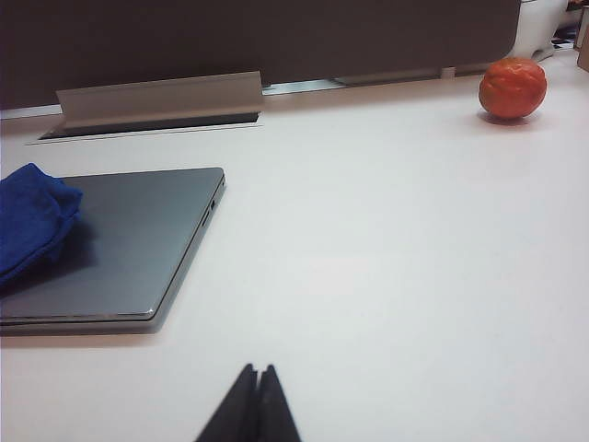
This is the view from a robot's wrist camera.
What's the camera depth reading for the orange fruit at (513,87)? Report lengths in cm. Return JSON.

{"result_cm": 50.5}

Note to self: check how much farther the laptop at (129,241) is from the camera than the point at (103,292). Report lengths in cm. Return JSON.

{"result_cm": 5.3}

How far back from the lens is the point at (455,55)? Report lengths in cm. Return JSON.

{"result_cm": 69.5}

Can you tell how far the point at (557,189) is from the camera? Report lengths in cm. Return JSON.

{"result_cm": 39.7}

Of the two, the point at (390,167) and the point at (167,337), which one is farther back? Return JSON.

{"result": "point at (390,167)"}

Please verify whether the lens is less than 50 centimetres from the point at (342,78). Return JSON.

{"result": false}

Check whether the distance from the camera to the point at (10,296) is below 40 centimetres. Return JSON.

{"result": true}

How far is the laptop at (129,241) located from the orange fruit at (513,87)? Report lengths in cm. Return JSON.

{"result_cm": 46.3}

